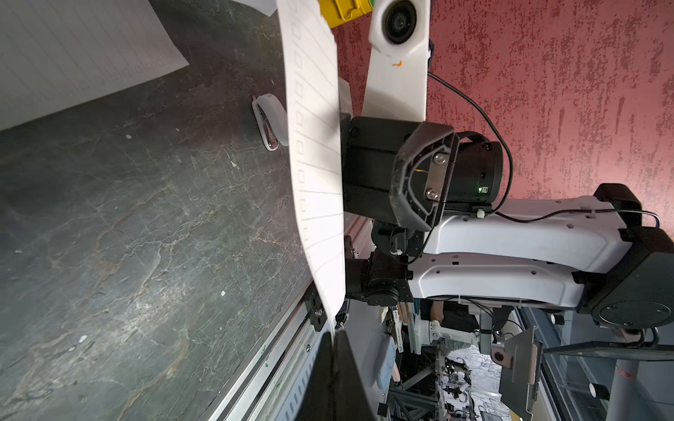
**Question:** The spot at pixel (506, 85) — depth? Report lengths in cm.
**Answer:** 51.0 centimetres.

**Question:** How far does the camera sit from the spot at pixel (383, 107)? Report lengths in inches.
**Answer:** 6.6 inches.

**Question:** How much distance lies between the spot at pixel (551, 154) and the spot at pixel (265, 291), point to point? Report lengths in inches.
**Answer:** 25.4 inches.

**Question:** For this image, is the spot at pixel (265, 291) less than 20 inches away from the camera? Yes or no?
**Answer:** Yes.

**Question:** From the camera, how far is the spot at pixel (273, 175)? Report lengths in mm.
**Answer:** 320 millimetres.

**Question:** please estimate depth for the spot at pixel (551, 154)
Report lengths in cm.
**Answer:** 52.2 centimetres.

